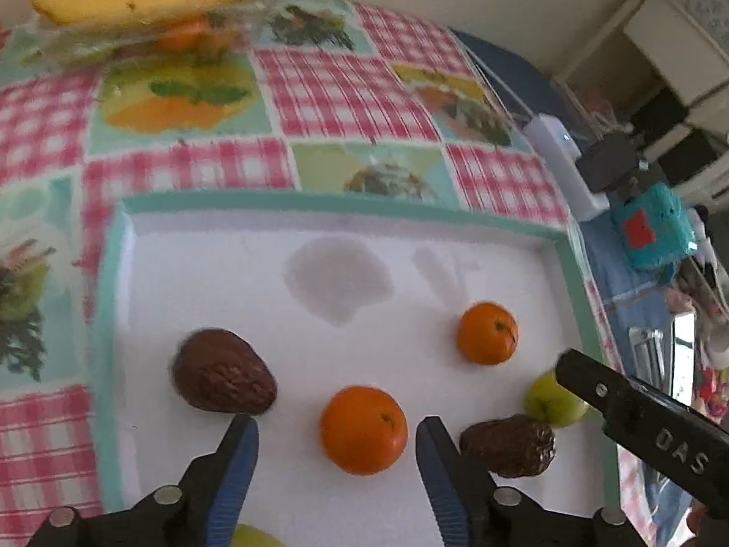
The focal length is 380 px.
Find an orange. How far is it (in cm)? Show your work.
Position in the image: (362, 430)
Endpoints: (328, 402), (398, 458)
Apparent span = sqrt((398 - 328)^2 + (458 - 402)^2) = 90 px
True span: about 3.8 cm
Distance = focal length * true span / apparent span = 380 * 3.8 / 90 = 16.0 cm
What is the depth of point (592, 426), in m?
0.222
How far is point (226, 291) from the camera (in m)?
0.181
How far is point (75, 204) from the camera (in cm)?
16.6
